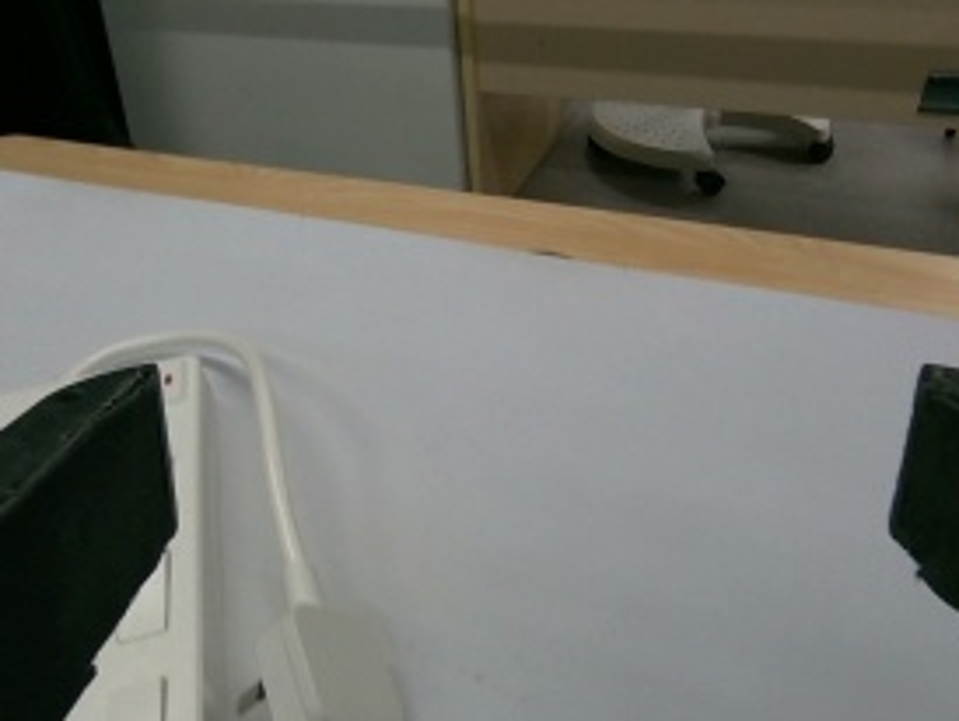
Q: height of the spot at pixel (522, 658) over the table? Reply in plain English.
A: The spot at pixel (522, 658) is 0 millimetres above the table.
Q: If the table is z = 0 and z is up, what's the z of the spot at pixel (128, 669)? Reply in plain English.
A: Measured up from the table, the spot at pixel (128, 669) is at 25 millimetres.
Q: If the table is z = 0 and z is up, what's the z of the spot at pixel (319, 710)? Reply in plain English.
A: Relative to the table, the height of the spot at pixel (319, 710) is 34 millimetres.
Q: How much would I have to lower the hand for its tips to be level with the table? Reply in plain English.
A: To bring its tips level with the table, the hand must descend 140 millimetres.
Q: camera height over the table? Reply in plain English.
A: The lens's height over the table is 211 millimetres.
